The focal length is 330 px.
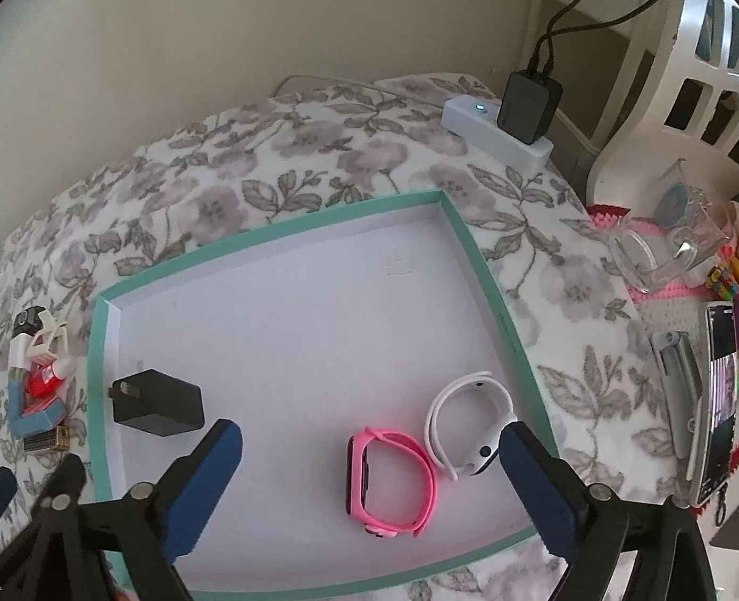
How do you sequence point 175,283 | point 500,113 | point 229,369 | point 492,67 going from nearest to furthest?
1. point 229,369
2. point 175,283
3. point 500,113
4. point 492,67

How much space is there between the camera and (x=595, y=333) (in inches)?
8.05

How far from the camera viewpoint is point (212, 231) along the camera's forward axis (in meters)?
0.261

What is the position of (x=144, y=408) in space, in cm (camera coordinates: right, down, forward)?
(-12.3, 5.6, 14.1)

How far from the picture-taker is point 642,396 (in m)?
0.179

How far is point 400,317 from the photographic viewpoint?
215 millimetres

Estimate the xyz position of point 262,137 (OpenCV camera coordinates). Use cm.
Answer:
(-11.9, -18.5, 32.0)

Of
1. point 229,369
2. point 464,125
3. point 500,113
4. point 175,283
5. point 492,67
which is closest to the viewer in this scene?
point 229,369

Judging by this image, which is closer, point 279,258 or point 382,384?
point 382,384

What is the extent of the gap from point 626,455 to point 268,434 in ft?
0.822

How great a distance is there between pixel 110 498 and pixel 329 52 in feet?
1.764

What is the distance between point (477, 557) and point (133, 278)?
301mm

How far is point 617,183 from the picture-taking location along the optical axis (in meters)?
0.252

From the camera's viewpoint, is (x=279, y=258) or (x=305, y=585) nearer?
(x=305, y=585)

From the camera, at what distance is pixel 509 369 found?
0.616ft

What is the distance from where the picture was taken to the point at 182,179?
0.985 ft

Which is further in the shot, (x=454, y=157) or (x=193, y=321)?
(x=454, y=157)

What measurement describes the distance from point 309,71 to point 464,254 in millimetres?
360

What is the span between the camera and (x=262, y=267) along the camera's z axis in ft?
0.775

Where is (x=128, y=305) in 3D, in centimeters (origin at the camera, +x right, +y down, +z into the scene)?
(-20.8, 0.0, 22.7)

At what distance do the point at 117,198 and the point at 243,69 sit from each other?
0.237 m

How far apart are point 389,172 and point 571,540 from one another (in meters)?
0.289

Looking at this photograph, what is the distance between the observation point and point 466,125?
0.958ft
